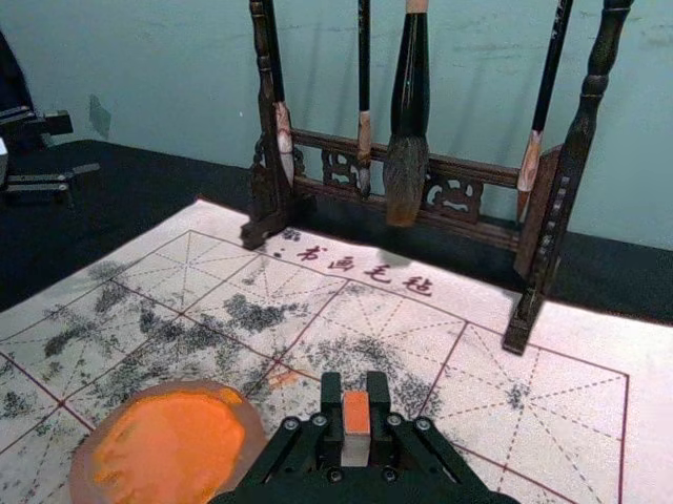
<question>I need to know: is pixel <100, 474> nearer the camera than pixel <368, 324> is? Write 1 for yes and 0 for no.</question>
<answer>1</answer>
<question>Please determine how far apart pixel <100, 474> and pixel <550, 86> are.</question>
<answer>Just about 31.5 cm.</answer>
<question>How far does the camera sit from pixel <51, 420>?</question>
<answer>It's roughly 25.6 cm from the lens.</answer>
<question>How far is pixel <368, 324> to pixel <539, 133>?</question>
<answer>approx 16.8 cm</answer>
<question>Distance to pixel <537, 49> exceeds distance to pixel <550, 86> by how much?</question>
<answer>It's 11.8 cm farther away.</answer>
